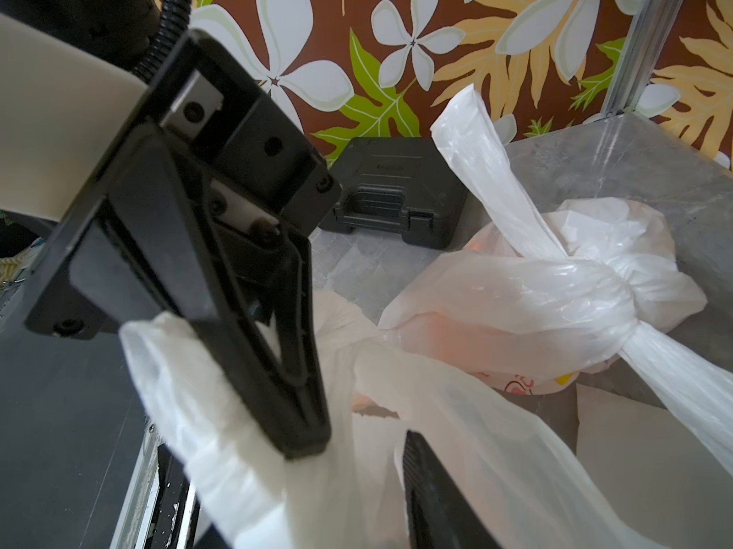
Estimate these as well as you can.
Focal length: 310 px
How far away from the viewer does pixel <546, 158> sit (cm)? 54.0 centimeters
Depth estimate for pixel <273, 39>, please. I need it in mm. 463 millimeters
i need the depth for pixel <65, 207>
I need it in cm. 8.9 centimeters
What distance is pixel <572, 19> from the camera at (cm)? 51.5 centimeters
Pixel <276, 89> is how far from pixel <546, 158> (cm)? 46.7 centimeters
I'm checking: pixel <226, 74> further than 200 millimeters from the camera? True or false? false
